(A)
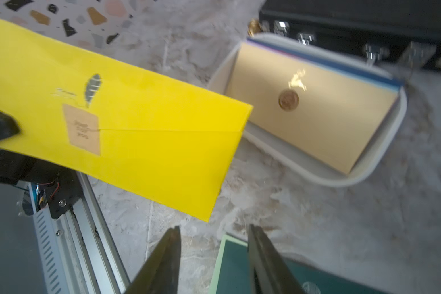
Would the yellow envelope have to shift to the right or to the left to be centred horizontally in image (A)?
Right
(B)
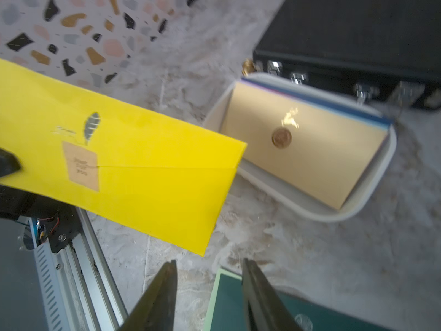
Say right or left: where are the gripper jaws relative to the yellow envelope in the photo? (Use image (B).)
Right
